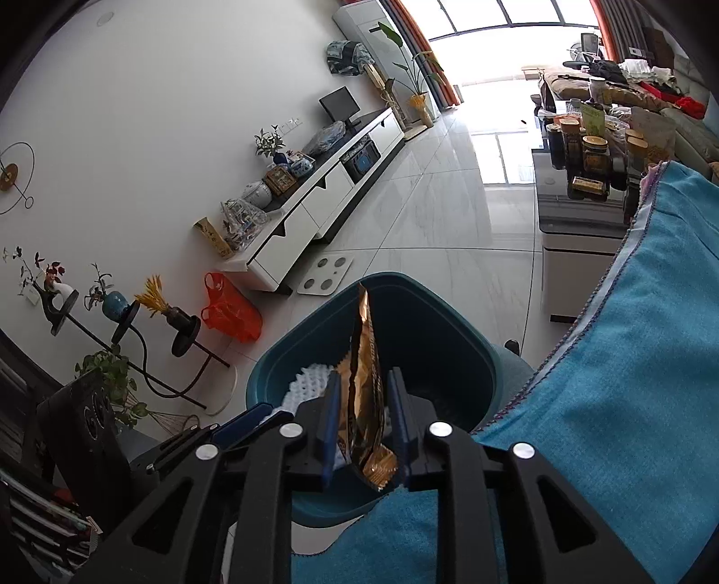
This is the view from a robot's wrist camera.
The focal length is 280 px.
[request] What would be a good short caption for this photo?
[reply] Gripper tidying up in a bright living room
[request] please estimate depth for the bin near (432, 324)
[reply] Close to 241mm.
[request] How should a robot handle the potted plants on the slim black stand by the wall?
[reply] Hold each one upright by its pot and move it slowly so it doesn't tip or spill.
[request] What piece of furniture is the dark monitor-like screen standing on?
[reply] A long, low white cabinet
